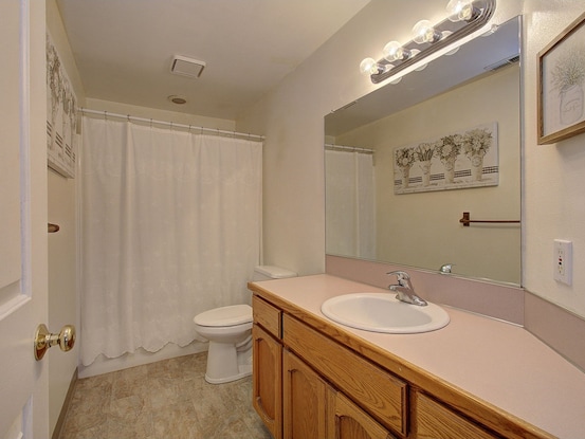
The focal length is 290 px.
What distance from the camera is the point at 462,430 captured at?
2.10ft

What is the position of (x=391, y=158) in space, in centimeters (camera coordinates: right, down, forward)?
(53, -32, 156)

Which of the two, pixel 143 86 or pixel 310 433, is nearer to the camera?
pixel 310 433

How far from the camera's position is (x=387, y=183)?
1588 mm

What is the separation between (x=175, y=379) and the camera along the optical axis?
7.10 ft

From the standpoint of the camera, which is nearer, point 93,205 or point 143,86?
point 93,205

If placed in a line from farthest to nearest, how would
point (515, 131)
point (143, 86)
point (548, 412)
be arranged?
1. point (143, 86)
2. point (515, 131)
3. point (548, 412)

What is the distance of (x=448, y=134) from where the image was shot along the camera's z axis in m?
1.29

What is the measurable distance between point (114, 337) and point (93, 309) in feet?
0.92

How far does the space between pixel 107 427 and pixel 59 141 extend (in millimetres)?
1619

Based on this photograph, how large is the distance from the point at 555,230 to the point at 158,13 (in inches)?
84.7

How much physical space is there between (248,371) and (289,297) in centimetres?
123

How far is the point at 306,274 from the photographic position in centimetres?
219

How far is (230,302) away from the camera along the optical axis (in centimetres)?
270

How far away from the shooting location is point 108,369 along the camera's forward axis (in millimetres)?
2255

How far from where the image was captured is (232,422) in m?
1.70

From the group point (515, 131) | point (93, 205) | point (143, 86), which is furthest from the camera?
point (143, 86)

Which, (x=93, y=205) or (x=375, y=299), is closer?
(x=375, y=299)

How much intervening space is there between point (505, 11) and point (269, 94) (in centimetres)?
201

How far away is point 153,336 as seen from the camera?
94.5 inches

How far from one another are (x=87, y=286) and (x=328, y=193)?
192cm

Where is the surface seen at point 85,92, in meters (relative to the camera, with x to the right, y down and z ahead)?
(-1.94, -1.19, 2.70)

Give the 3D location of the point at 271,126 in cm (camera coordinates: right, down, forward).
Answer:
(-20, -87, 271)
